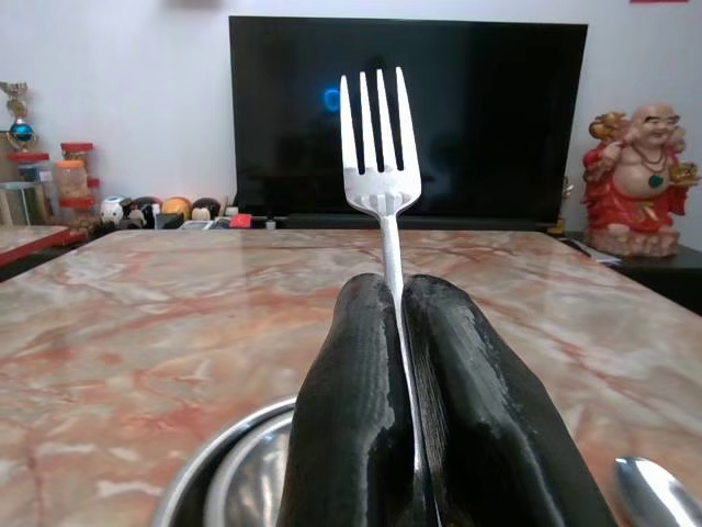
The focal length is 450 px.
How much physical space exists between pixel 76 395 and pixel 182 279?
0.27 m

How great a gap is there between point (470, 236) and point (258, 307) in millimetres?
495

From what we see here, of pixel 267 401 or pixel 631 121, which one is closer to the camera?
pixel 267 401

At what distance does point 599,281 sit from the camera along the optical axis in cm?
60.9

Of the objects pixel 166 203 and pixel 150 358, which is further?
pixel 166 203

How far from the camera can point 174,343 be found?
16.81 inches

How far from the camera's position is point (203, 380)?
1.195 ft

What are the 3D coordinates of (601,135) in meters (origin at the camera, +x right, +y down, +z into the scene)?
(0.763, -0.368, 1.341)

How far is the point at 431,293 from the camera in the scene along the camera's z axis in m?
0.08

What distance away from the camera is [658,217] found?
51.92 inches

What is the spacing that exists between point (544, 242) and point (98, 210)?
4.511ft

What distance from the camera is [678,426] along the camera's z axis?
31.3 centimetres

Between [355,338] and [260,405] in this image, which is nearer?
[355,338]

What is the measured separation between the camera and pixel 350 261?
0.69 meters

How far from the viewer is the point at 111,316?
486 mm

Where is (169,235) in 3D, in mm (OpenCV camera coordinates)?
(-356, -42, 873)

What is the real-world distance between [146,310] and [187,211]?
3.526 feet

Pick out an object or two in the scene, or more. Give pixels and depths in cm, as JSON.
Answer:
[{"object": "fork", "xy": [381, 191], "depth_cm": 12.6}]
